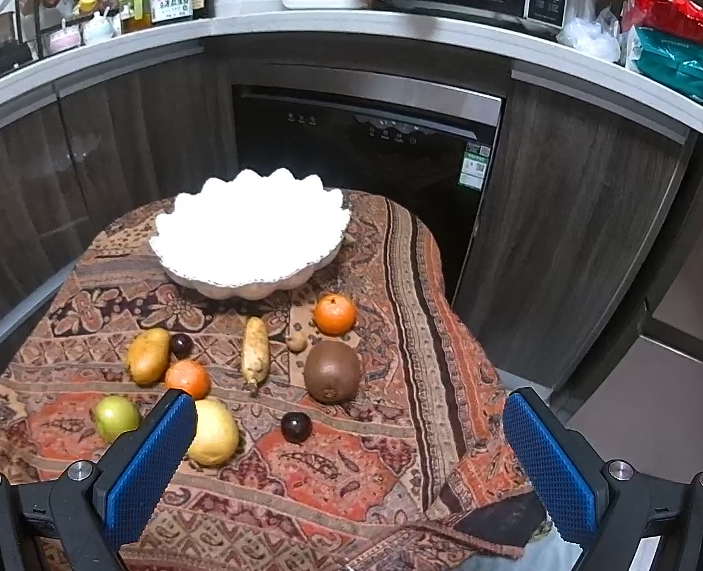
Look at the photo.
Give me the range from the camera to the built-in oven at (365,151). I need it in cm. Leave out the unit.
69.7

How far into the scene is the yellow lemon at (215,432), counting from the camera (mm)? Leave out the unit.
283

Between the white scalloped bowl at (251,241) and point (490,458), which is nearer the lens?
point (490,458)

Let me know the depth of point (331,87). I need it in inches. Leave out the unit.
25.3

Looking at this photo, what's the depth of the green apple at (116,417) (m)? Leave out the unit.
0.287

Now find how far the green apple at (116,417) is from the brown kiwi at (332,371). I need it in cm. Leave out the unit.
21.7

